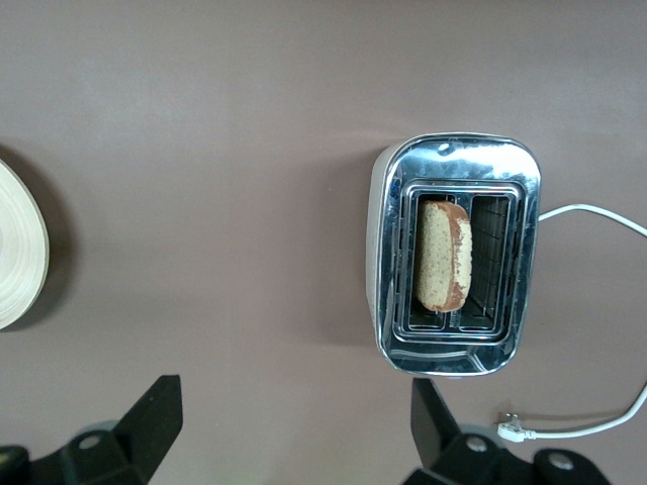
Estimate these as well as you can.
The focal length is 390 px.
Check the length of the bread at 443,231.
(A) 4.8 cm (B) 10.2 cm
(B) 10.2 cm
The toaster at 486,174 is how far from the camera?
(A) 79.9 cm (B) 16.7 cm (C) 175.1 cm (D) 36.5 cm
(D) 36.5 cm
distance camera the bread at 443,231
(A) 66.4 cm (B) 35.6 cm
(B) 35.6 cm
